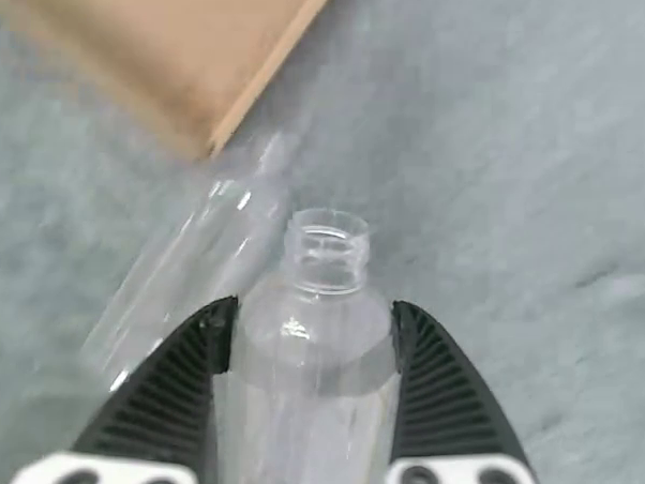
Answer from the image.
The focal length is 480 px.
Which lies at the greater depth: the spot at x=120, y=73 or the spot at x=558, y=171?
spot at x=558, y=171
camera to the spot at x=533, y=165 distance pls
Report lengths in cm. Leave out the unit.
26.0
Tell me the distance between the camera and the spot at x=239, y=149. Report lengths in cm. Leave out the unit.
20.9
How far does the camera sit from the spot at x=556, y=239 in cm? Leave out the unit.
27.1
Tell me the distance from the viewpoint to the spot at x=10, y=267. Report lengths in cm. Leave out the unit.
18.6
